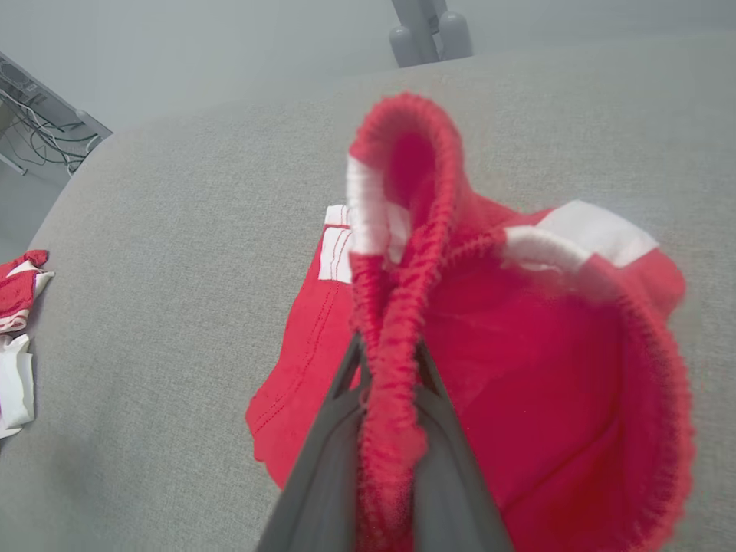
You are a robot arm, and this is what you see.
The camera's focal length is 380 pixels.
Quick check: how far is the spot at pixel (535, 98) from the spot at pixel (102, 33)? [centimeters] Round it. 86 cm or so.
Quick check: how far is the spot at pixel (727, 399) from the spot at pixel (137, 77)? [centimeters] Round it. 107 cm or so.
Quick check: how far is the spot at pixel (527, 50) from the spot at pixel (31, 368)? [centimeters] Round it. 54 cm or so.
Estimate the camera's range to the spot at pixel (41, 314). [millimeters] It's 404 mm away.
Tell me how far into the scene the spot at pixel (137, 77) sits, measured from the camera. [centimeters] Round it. That's 83 cm.
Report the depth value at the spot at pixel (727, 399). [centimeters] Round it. The depth is 15 cm.
